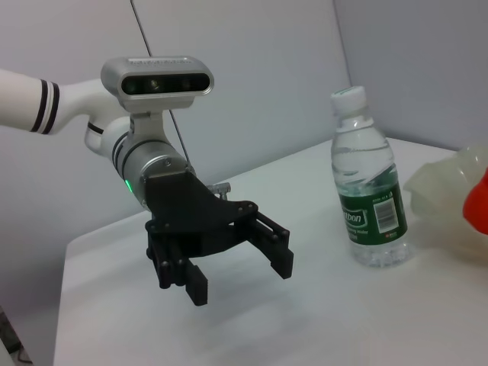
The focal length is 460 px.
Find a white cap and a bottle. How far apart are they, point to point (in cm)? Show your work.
White cap: at (348, 101), depth ≈ 42.4 cm
Bottle: at (363, 160), depth ≈ 43.4 cm
Offset across the image ≈ 5.6 cm
Depth offset = 43.4 − 42.4 = 1.0 cm
Distance = √(offset across the image² + depth offset²) = √(5.6² + 1.0²) = 5.7 cm
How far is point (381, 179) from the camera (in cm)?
43.6
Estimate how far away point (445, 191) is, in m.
0.519
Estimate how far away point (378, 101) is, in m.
0.866
